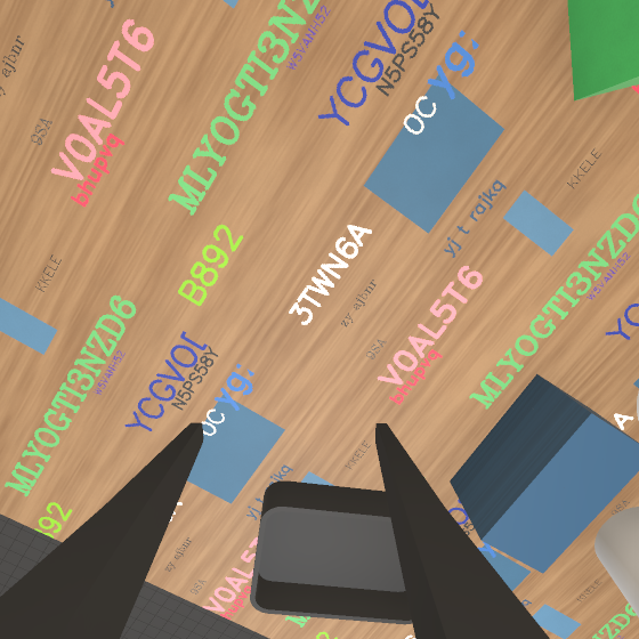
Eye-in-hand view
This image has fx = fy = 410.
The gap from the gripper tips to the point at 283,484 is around 0.144 metres.
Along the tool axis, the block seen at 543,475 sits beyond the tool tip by 0.062 metres.
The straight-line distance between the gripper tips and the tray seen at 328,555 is 0.191 metres.
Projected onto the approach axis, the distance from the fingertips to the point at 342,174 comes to 0.107 metres.
